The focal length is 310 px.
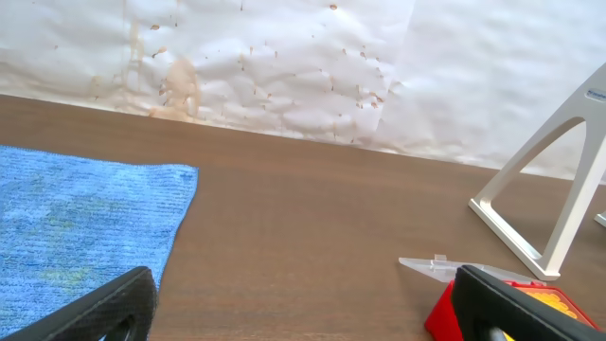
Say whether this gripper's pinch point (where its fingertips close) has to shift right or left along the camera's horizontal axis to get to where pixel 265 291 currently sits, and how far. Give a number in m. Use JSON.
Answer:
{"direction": "left", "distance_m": 0.030}

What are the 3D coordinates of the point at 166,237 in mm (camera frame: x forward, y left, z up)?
(328, 139, -70)

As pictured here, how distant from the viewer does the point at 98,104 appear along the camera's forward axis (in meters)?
0.560

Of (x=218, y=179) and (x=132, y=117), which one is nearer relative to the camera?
(x=218, y=179)

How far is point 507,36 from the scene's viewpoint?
1.943 feet

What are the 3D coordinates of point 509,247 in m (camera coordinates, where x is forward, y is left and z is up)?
(0.442, -0.310, -0.110)

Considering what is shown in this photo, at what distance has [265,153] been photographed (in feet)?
1.796

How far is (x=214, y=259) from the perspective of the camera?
31.9 centimetres

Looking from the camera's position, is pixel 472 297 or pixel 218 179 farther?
pixel 218 179

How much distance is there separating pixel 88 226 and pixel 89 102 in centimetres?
34.3

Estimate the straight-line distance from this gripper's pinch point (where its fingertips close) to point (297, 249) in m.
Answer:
0.266

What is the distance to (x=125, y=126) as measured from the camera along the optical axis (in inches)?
20.80

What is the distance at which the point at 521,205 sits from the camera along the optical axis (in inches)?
22.86

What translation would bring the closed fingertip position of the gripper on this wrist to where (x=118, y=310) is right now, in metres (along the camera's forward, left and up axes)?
(-0.014, 0.048, -0.002)

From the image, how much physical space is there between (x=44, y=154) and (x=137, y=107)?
0.646 ft

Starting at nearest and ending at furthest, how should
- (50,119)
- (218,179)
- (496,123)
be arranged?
(218,179), (50,119), (496,123)

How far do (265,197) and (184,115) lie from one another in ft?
0.892

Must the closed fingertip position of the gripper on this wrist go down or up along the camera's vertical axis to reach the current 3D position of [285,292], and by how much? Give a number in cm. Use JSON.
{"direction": "down", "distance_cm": 8.3}

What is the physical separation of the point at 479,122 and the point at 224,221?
59.5 cm

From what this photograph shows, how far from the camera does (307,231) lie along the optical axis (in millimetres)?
387

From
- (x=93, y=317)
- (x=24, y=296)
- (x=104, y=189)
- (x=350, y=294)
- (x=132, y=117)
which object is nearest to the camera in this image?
(x=93, y=317)

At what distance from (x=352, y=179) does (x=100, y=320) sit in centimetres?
48.0

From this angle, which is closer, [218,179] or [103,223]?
[103,223]

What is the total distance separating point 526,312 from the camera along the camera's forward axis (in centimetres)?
6.6

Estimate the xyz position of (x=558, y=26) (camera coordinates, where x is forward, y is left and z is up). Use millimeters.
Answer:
(595, -511, 285)

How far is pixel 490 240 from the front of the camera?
0.456m

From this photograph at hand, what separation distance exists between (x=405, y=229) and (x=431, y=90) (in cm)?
33.1
